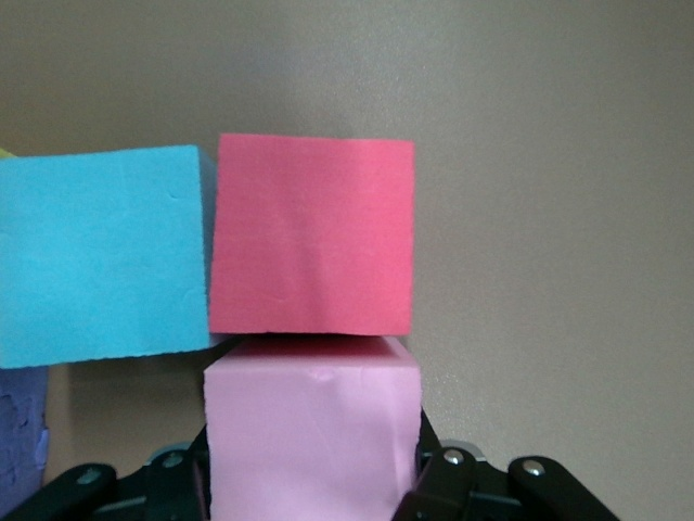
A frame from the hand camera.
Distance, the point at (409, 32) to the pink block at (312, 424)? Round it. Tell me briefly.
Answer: Roughly 18 cm.
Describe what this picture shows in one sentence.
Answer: Several coloured blocks sit close together against a plain greyish surface, including a bright pinkish-red one, a pale pink one between black gripper fingers, a light blue one and part of a dark purple-blue one.
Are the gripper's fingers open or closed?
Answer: Open, with a block between them
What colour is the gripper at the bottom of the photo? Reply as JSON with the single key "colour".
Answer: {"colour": "black"}
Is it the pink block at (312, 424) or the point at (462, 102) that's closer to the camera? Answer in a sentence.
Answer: It looks like the pink block at (312, 424) is nearer.
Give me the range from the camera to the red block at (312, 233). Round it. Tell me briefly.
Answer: Roughly 12 cm from the viewpoint.
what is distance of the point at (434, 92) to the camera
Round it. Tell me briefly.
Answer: Close to 19 cm.
